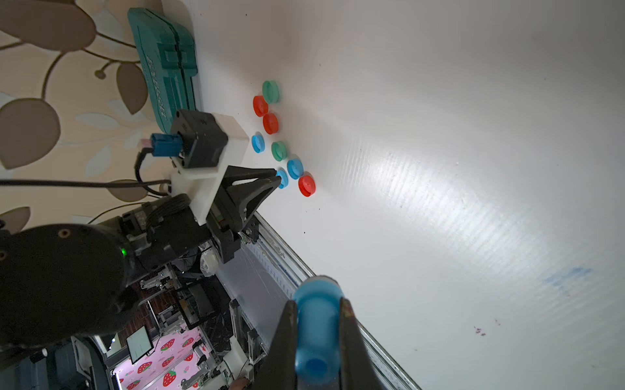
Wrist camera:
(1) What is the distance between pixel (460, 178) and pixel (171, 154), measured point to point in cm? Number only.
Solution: 22
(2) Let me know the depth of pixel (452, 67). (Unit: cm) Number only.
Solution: 14
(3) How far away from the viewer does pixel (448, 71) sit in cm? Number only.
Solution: 14
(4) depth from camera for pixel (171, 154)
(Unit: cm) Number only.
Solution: 18
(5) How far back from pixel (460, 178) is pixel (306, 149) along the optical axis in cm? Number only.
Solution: 10
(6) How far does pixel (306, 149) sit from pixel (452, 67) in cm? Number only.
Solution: 16
